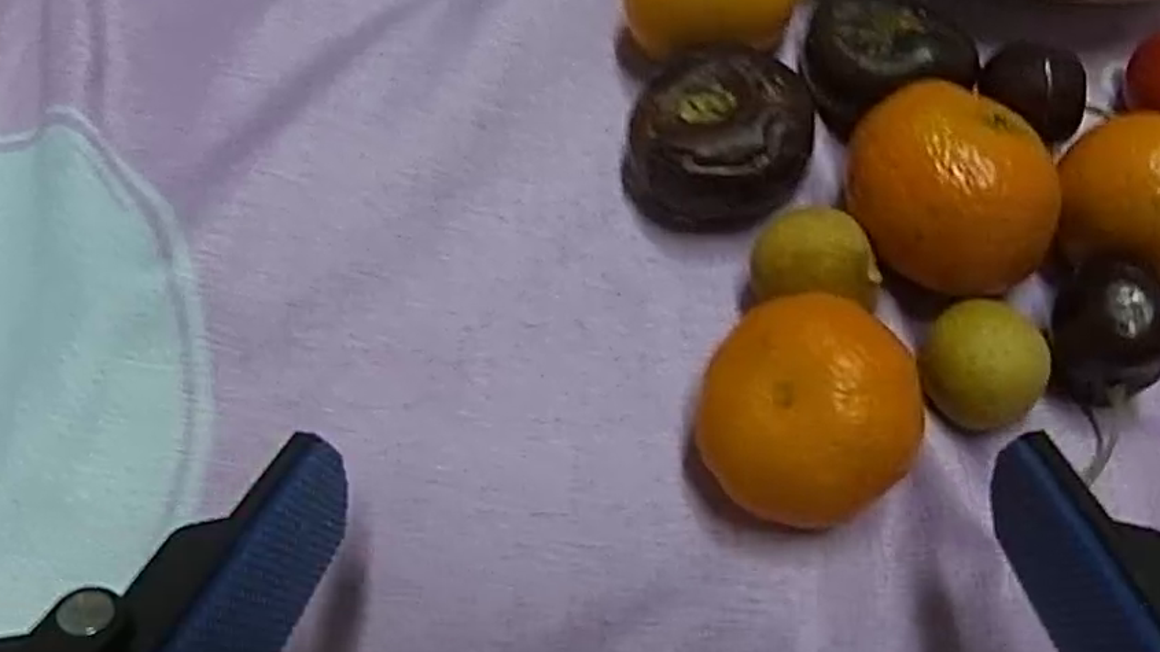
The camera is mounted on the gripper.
- Turn the image upside down: which of the dark round fruit at pixel x=722, y=128 or the orange at pixel x=806, y=406 would now appear higher?
- The orange.
- Would the orange at pixel x=806, y=406 mostly fit inside a crop of the image's left half?
- No.
- Compared with the spot now at the image centre, does the orange at pixel x=806, y=406 slip out of the picture later or earlier when the camera turns right?
- Later.
